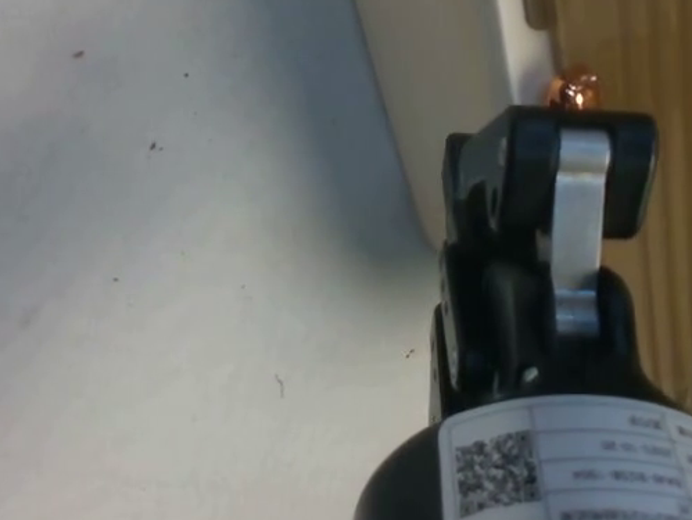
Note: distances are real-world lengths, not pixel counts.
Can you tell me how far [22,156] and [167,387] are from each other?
0.415 ft

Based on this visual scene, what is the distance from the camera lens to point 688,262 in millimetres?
255

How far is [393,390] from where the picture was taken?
0.462m

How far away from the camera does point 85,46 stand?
0.312 meters

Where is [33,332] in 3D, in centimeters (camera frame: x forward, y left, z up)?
(34.8, 12.7, -2.9)

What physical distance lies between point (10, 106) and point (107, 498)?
0.191 meters

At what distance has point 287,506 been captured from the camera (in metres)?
0.461

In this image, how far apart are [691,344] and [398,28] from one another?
0.503 ft

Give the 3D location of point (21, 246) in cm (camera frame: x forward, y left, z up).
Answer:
(33.1, 12.5, 0.5)

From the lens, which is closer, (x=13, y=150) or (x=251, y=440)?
(x=13, y=150)

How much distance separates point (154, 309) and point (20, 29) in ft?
0.415

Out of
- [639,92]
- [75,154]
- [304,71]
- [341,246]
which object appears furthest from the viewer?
[341,246]

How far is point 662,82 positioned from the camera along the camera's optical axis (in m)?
0.224

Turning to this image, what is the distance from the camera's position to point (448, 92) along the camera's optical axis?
296mm

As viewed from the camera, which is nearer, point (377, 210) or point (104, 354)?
point (104, 354)

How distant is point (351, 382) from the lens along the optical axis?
1.459ft

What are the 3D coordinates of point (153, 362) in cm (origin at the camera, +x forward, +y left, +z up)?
(38.1, 8.7, -4.6)

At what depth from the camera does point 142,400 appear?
1.268ft

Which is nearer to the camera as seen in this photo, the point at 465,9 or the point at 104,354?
the point at 465,9

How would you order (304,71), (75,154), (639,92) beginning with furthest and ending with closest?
(304,71)
(75,154)
(639,92)

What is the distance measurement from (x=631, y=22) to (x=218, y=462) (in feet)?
0.969

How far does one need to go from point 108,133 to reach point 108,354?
98 mm

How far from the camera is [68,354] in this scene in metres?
0.360
